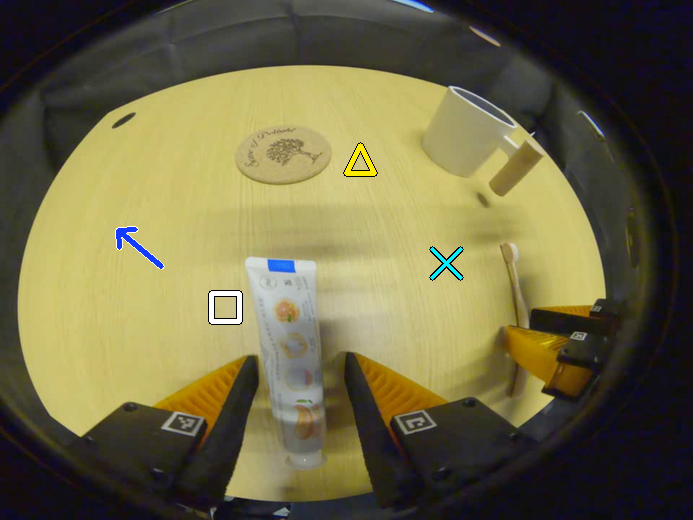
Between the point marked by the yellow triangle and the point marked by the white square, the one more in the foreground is the point marked by the white square.
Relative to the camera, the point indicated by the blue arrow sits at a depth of 0.134 meters.
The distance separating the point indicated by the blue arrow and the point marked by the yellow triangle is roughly 0.248 meters.
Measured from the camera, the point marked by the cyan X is 0.184 meters away.
